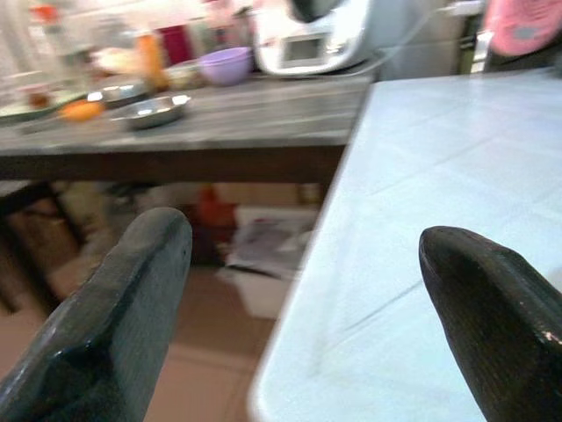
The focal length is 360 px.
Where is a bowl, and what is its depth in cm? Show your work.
Pixel: (226, 66)
Opposite edges: (201, 71), (251, 63)
Size in the image = sqrt((251 - 201)^2 + (71 - 63)^2) = 51 px
Actual size ≈ 13.3 cm
Distance from the camera = focal length * actual size / size in the image = 360 * 13.3 / 51 = 93.9 cm
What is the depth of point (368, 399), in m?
0.17
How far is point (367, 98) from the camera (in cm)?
67.6
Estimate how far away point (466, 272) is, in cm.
8.0
